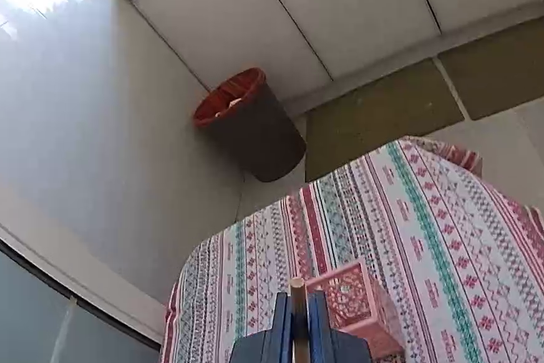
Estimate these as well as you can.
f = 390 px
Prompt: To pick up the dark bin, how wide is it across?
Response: about 21.8 cm

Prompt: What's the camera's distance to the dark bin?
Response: about 105.4 cm

